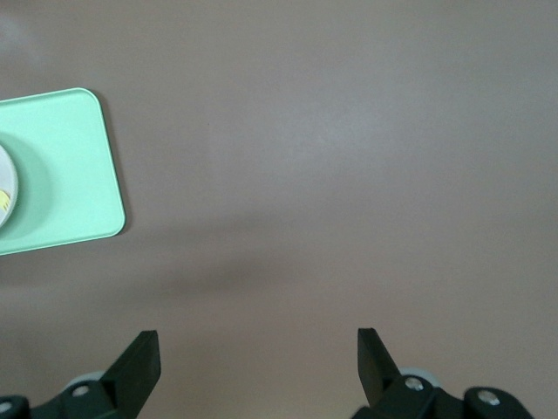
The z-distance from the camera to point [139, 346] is 0.131 m.
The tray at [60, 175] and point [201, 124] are 0.273 m apart.
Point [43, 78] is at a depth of 0.587 m.
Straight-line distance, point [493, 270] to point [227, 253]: 0.503 m.
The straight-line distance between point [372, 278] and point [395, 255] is 0.061 m.
